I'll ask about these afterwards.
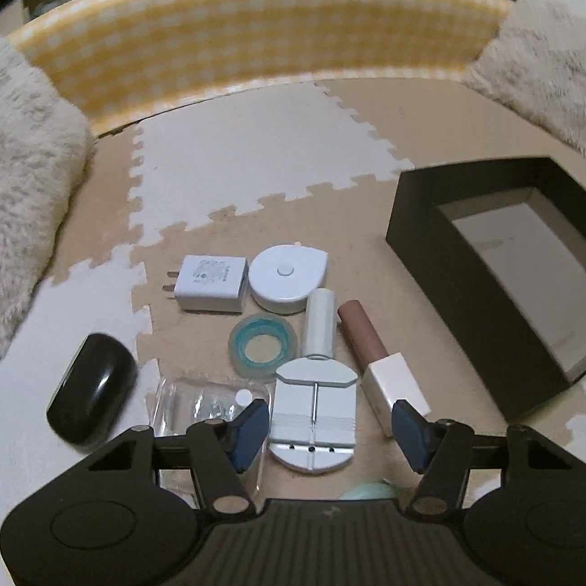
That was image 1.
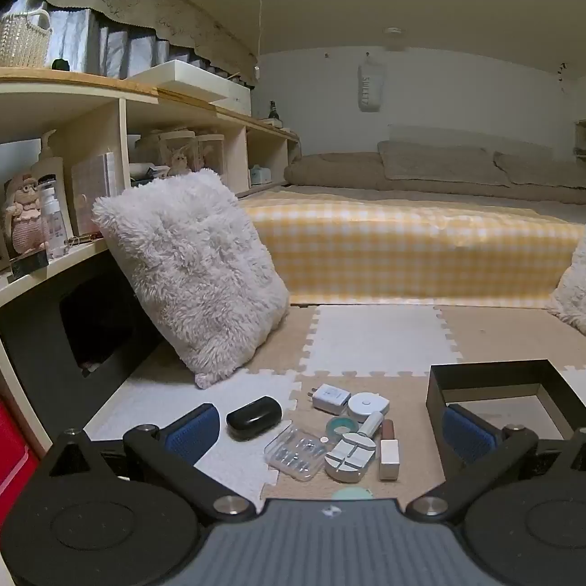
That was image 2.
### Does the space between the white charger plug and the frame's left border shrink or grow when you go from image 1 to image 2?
grow

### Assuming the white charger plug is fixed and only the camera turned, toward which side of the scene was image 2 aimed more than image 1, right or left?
left

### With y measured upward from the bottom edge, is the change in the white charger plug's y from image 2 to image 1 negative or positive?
positive

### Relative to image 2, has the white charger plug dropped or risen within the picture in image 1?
risen

